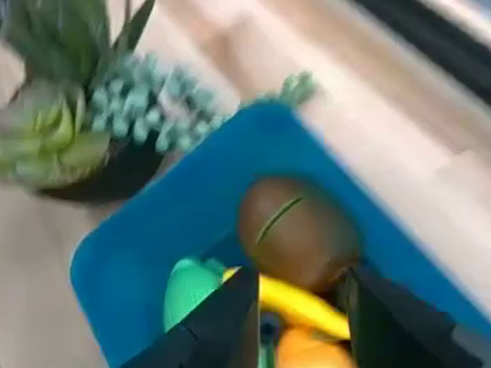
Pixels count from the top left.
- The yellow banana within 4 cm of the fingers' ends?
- No.
